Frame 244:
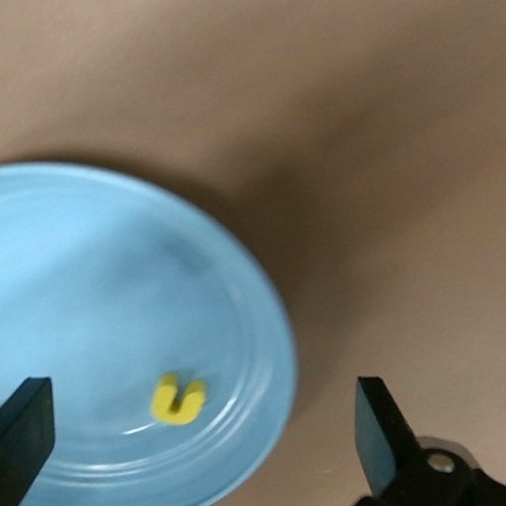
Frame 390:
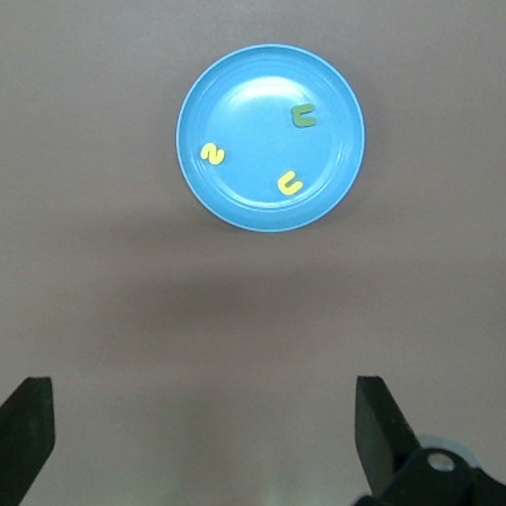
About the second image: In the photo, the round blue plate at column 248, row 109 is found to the right of the gripper.
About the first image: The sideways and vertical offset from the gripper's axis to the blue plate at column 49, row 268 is 3 in to the left and 1 in up.
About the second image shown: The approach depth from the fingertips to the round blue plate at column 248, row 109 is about 16 in.
